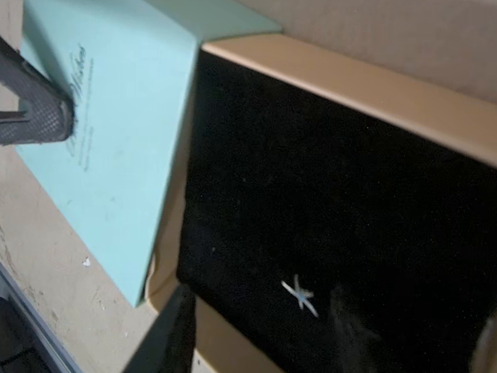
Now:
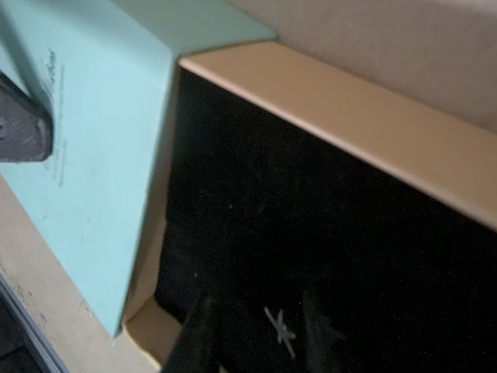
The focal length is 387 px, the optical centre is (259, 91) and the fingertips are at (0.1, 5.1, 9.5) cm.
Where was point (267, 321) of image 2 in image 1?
[282, 284]
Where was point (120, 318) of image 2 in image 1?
[142, 289]
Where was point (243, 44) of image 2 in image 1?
[255, 34]
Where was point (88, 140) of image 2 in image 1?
[113, 125]
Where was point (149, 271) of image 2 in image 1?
[170, 246]
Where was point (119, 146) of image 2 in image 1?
[145, 126]
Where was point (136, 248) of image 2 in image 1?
[159, 220]
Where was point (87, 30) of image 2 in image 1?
[119, 21]
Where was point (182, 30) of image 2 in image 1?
[203, 21]
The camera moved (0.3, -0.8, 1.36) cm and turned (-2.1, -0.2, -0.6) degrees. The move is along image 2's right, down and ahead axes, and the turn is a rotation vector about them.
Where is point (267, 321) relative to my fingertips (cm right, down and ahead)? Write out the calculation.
Match in image 1: (282, 284)
Lens distortion: small
With the camera's turn undone = (282, 284) rotated by (2.1, 0.2, 0.6) degrees = (281, 267)
Shift in y = 267 − 321 = -54 px
Pixels from centre = 267 − 91 = 176 px
Depth = (focal length × move down − pixels from centre × move ahead) / shift = (387 × (-0.8) − 176 × 1.36) / (-54) = (-309.6 − 239.36) / (-54) = -548.96 / (-54) = 10.2 cm
Right of the camera ≈ 0.2 cm
Down from the camera ≈ 5.7 cm
From the fingertips = (right, down, depth) − fingertips = (0.2, 5.7, 10.2) − (0.1, 5.1, 9.5) = (0.1, 0.6, 0.7) cm
Between the fingers? yes
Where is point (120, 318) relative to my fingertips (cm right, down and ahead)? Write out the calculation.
Match in image 1: (142, 289)
Lens distortion: small
With the camera's turn undone = (142, 289) rotated by (2.1, 0.2, 0.6) degrees = (144, 270)
Shift in y = 270 − 318 = -48 px
Pixels from centre = 270 − 91 = 179 px
Depth = (focal length × move down − pixels from centre × move ahead) / shift = (387 × (-0.8) − 179 × 1.36) / (-48) = (-309.6 − 243.44) / (-48) = -553.04 / (-48) = 11.5 cm
Right of the camera ≈ -4.2 cm
Down from the camera ≈ 6.3 cm
From the fingertips = (right, down, depth) − fingertips = (-4.2, 6.3, 11.5) − (0.1, 5.1, 9.5) = (-4.3, 1.2, 2.0) cm
Between the fingers? no
